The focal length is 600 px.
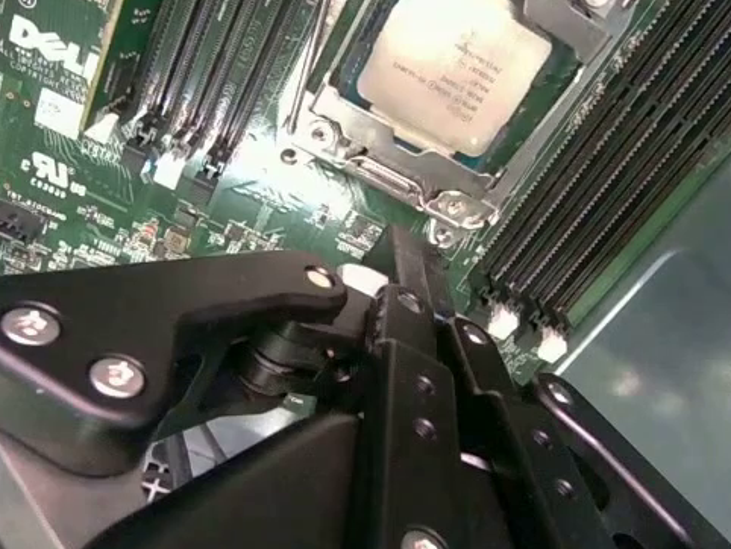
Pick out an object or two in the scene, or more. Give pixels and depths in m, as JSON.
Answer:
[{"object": "cpu", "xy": [458, 53], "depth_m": 0.165}]

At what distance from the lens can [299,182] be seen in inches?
7.58

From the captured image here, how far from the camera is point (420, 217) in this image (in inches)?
7.83

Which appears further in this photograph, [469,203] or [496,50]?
[469,203]

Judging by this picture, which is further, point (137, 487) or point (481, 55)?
point (481, 55)

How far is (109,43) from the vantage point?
0.461ft

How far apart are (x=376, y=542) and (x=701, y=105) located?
0.171 meters

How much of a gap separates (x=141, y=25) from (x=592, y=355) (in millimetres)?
174

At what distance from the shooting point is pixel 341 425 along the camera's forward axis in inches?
3.34

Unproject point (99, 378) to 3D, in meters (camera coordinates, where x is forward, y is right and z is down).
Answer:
(0.067, -0.030, 0.012)

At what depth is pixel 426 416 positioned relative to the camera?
0.085 meters

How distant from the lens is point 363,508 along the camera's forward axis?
0.220ft

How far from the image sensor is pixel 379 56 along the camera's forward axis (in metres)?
0.166

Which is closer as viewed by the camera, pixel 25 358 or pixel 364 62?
pixel 25 358

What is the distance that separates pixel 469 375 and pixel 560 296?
0.361 feet

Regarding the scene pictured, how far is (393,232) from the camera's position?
0.161m

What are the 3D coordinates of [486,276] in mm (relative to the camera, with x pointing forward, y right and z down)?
(205, 41, 1)

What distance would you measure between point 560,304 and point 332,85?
10.7cm
